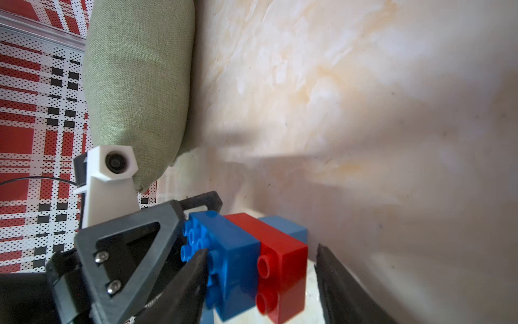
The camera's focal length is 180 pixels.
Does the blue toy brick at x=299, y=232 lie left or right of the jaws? Right
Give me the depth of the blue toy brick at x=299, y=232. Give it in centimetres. 12.0 cm
